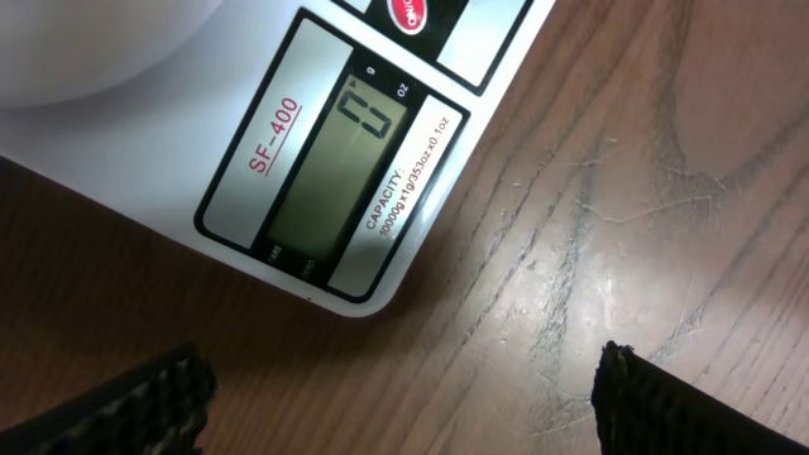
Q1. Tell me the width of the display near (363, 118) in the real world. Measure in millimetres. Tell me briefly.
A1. It measures about 20 mm.

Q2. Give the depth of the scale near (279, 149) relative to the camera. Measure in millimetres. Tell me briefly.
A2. Estimated at 116 mm.

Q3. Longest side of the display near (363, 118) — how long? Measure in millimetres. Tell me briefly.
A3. around 53 mm

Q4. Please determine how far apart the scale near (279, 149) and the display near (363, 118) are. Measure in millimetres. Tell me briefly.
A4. That's roughly 25 mm.

